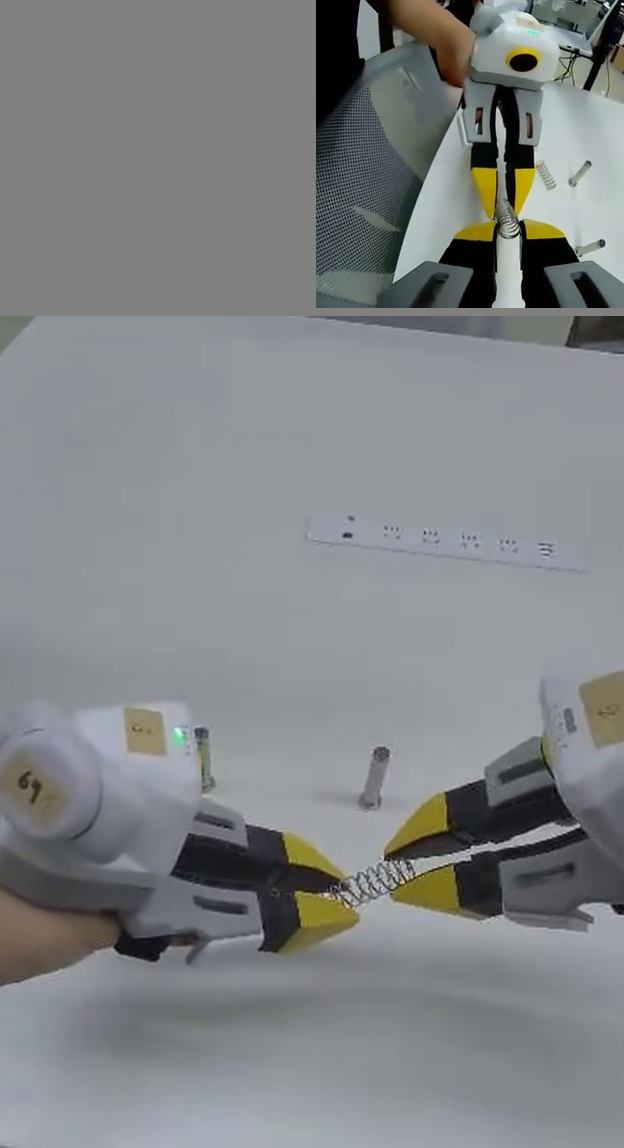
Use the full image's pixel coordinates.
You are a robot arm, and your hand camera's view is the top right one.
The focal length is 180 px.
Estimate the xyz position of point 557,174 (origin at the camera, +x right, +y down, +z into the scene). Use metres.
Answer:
(0.147, 0.037, 0.274)

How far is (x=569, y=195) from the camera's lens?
0.809 ft

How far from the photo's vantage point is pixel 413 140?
0.903 feet

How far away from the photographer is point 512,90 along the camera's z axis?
6.21 inches

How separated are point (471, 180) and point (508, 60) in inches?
7.41

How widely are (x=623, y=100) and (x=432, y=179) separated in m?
3.568

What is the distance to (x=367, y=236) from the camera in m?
0.185

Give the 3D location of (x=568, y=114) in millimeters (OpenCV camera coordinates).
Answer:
(247, -99, 388)

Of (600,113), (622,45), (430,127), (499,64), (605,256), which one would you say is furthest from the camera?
(622,45)

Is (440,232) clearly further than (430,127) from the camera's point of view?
No

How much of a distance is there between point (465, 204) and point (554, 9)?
19.204 feet

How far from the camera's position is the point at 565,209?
0.761ft

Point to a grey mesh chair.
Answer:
(339,199)

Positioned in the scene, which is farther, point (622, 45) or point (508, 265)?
point (622, 45)

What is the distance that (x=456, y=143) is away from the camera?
31.5 centimetres

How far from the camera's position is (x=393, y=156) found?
24.0 centimetres

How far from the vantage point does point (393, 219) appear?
22.8 cm

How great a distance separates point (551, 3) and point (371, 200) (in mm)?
5915
